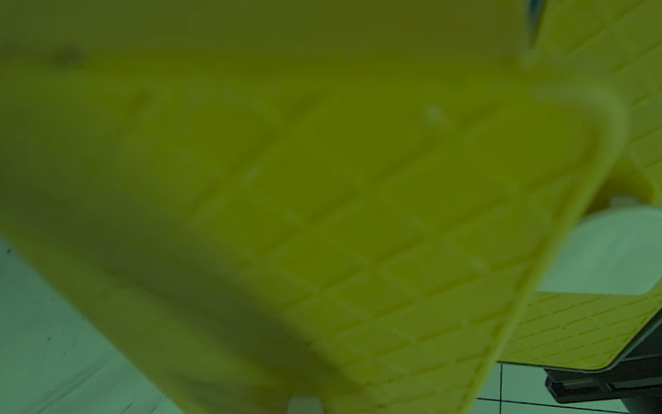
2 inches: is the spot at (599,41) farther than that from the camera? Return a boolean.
True
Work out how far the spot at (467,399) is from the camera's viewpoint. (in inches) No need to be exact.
~3 inches
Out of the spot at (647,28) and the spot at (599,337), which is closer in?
The spot at (647,28)
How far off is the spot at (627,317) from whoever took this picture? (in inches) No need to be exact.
~7 inches
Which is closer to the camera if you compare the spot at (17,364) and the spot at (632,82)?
The spot at (632,82)
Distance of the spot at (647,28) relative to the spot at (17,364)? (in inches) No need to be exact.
~8 inches
